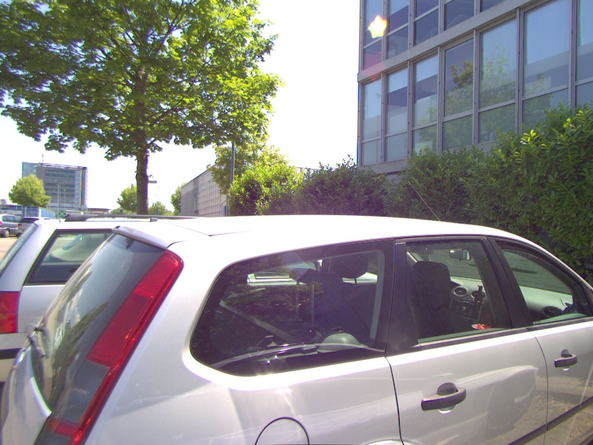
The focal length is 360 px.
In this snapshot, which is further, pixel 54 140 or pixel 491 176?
pixel 54 140

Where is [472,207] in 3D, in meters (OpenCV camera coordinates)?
(2.98, -0.25, 6.03)

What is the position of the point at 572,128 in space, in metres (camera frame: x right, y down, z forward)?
(3.71, -1.22, 4.73)

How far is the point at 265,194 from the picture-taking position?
41.5 ft

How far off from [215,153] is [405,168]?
1342 cm

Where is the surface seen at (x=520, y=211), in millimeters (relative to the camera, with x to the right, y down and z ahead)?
(3332, -160, 5253)

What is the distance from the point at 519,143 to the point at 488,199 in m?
0.95

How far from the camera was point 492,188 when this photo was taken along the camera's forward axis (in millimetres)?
5593

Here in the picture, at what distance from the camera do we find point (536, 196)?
5.05m

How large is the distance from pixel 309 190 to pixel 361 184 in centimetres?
146

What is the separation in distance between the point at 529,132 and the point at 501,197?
983mm

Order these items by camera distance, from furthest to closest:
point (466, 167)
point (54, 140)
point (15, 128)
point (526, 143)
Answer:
point (54, 140), point (15, 128), point (466, 167), point (526, 143)

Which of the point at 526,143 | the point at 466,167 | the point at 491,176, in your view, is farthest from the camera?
the point at 466,167

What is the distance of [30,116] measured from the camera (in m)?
9.34

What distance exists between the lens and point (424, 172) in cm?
786

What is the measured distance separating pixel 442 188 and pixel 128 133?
7.32 m

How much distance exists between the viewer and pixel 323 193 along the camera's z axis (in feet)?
30.6

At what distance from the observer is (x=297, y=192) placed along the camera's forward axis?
1007cm

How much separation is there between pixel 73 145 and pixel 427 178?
931 centimetres

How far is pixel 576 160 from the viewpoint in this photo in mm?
5073

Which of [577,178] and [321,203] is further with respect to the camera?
[321,203]

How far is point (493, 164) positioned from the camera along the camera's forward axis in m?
5.63
